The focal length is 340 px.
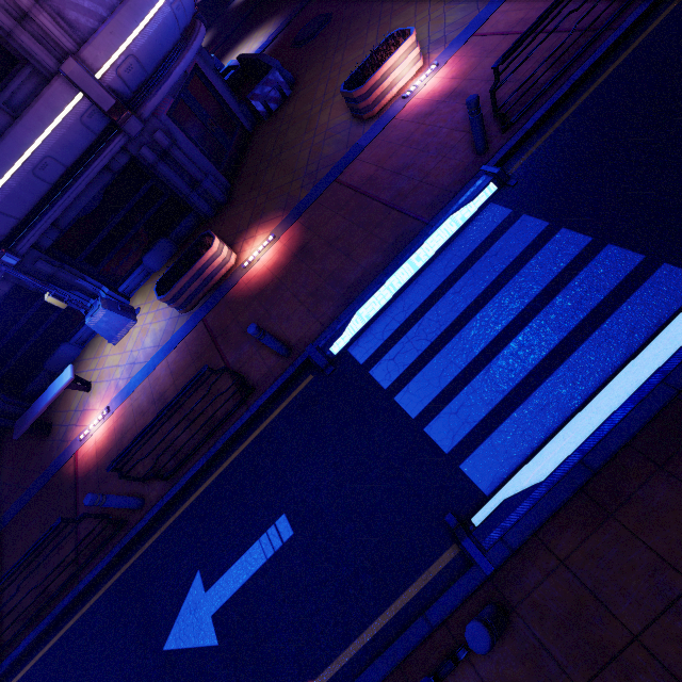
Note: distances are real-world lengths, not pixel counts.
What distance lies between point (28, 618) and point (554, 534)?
10.1 metres

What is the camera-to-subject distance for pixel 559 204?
5570 millimetres

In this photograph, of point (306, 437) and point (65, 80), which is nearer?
point (306, 437)

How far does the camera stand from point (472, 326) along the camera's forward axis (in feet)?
17.6

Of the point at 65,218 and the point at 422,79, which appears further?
the point at 65,218

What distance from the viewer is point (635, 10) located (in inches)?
250

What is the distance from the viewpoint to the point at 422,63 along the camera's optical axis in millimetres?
9008

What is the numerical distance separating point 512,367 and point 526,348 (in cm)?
34

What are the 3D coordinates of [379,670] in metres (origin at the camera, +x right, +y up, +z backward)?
(0.44, -3.75, -3.88)

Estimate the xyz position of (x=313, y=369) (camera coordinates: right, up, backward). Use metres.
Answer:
(-0.53, -0.55, -6.60)

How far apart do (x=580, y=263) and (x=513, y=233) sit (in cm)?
118

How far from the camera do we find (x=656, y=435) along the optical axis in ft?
11.8

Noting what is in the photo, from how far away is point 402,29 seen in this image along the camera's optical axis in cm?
886

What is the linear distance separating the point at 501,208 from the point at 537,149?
139 centimetres

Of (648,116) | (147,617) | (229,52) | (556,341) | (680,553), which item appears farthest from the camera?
(229,52)

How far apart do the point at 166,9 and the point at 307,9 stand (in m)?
11.9

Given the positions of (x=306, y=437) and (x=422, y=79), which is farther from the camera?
(x=422, y=79)

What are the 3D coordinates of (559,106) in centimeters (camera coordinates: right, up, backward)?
(414, 445, -645)

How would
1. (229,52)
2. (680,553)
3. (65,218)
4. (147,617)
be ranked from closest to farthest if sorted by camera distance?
(680,553) → (147,617) → (65,218) → (229,52)

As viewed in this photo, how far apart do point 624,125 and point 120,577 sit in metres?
12.2

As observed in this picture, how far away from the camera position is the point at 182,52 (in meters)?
9.31

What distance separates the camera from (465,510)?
170 inches

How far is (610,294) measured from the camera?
15.1 ft
